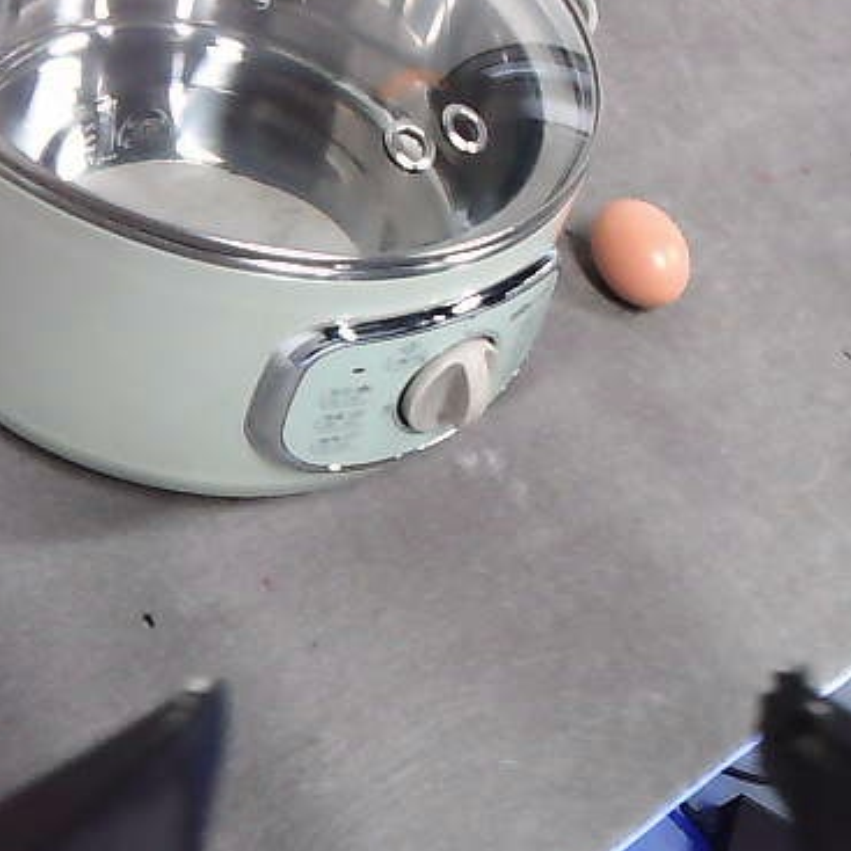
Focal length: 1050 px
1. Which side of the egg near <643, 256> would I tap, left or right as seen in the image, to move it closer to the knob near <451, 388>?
right
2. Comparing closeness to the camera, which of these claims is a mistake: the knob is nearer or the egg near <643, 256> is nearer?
the egg is nearer
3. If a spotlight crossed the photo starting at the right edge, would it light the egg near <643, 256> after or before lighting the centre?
before
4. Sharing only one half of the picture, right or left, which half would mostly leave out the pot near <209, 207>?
right
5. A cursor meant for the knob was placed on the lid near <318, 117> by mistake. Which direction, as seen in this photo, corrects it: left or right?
right
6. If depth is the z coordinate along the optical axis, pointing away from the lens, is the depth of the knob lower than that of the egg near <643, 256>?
yes
